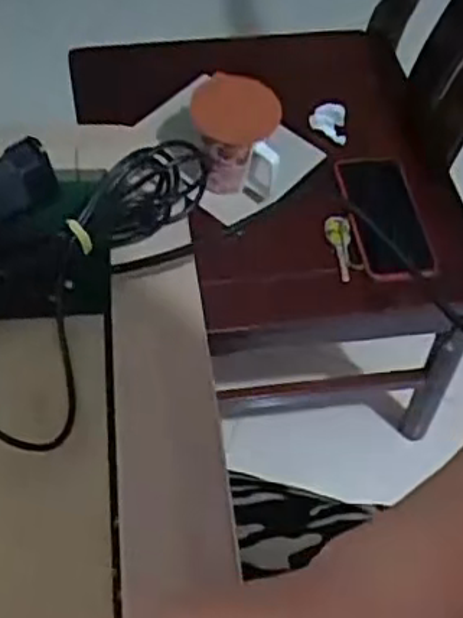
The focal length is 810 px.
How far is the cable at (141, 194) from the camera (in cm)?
46.3
